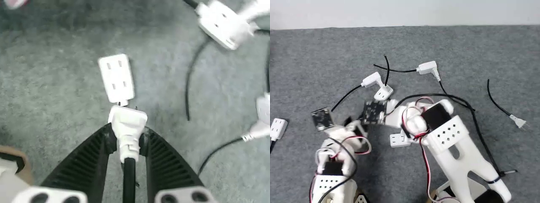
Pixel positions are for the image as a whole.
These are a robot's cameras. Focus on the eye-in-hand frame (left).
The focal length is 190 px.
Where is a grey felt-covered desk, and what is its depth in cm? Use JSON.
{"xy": [51, 85], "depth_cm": 20.6}
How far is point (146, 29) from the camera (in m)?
0.214
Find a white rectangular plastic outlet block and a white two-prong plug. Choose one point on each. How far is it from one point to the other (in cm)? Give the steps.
White rectangular plastic outlet block: at (116, 78), depth ≈ 20.2 cm
White two-prong plug: at (126, 127), depth ≈ 11.5 cm
Difference in the image plane ≈ 4.3 cm
Depth difference = 20.2 - 11.5 = 8.7 cm
Total distance = √(difference in the image plane² + depth difference²) = √(4.3² + 8.7²) = 9.7 cm
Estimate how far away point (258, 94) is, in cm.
27.4
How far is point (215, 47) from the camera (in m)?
0.239
